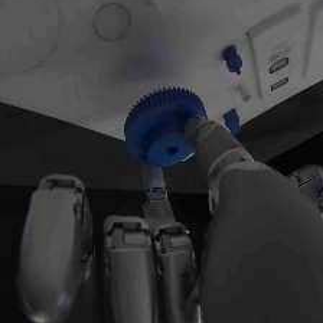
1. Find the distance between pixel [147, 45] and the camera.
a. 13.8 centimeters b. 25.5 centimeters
a.
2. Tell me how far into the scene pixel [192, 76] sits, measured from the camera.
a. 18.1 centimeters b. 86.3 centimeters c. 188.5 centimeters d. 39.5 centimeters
a.
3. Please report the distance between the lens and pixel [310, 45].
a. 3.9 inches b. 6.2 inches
b.
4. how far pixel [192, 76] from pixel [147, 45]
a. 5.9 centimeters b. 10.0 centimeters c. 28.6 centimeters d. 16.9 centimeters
a.
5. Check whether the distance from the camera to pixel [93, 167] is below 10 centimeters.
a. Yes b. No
b.
